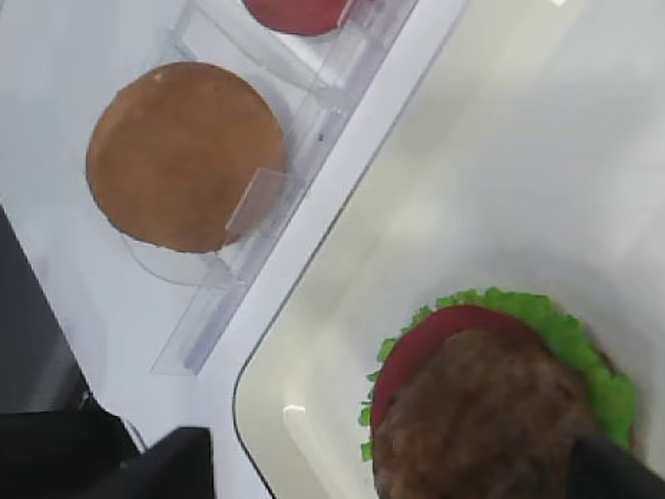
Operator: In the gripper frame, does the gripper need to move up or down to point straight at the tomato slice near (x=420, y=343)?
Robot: Down.
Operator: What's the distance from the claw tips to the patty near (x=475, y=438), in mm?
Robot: 126 mm.
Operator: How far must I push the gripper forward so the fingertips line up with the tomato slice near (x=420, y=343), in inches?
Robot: 6.0 in.
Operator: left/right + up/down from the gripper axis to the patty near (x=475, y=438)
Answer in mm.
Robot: Right by 27 mm, down by 59 mm.
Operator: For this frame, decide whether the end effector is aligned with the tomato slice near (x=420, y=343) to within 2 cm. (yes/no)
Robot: No.
